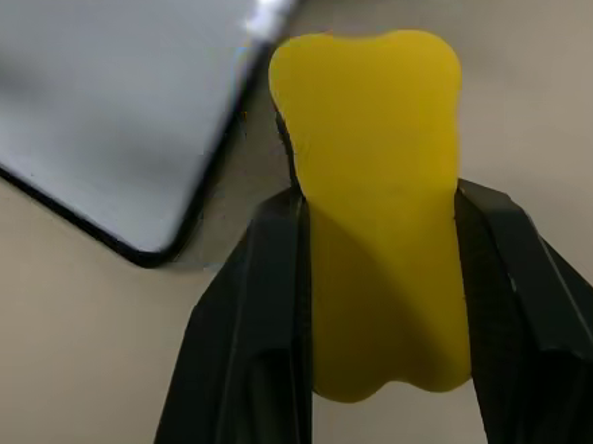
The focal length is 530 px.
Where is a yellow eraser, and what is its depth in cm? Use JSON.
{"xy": [372, 195], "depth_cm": 9.3}
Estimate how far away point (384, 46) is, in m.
0.100
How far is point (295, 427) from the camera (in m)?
0.066
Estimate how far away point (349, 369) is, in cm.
8.8
